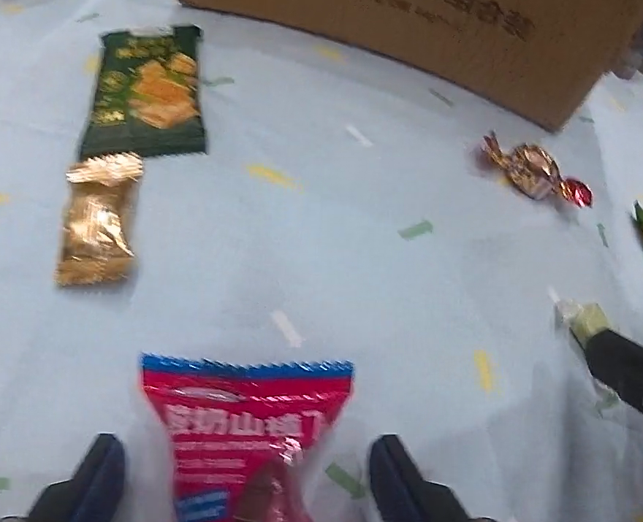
Straight-line distance, point 611,386 to the red packet @ 249,490: 126 mm.
Of point 484,359 and the red packet @ 249,490, the more distant from the viewpoint is point 484,359.
The Euclidean distance from point 36,24 to point 484,359 measures 299 mm.
Point 402,128 sits 203 mm from the camera.
From where the picture was taken, point 290,514 is about 100 mm away.
A straight line from point 402,128 to point 460,298 would be 86 mm long.
